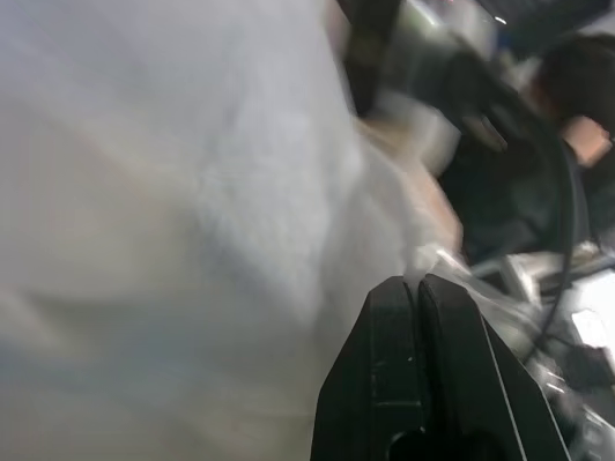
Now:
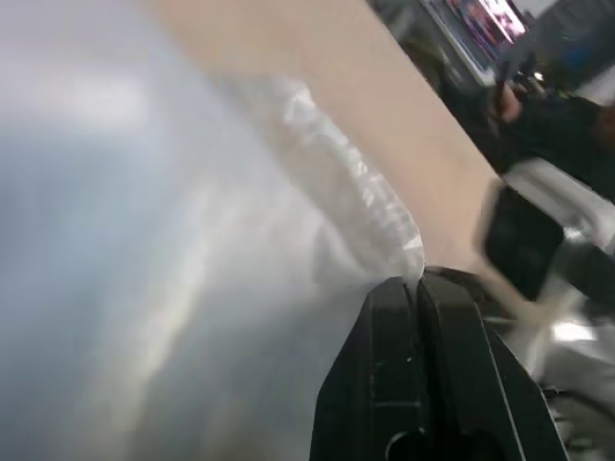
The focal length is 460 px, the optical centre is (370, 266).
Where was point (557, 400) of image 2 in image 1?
hidden
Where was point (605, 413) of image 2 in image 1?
hidden
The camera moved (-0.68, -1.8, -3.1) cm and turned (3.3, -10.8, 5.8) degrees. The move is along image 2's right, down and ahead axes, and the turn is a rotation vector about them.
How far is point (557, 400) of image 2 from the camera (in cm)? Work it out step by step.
In image 1: hidden, so can't triangulate
Depth ≈ 23.9 cm
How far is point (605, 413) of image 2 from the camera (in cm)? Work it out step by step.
In image 1: hidden, so can't triangulate
Depth ≈ 24.8 cm
